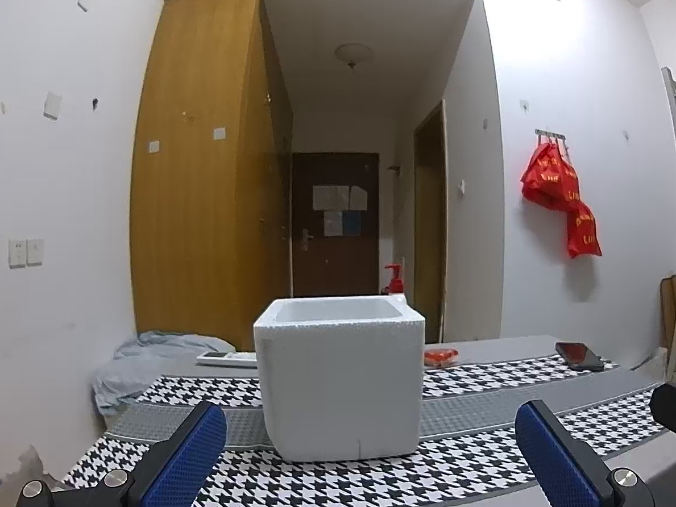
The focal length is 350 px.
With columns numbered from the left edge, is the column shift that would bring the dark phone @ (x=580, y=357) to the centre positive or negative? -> Negative.
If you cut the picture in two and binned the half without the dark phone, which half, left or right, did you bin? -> Left.
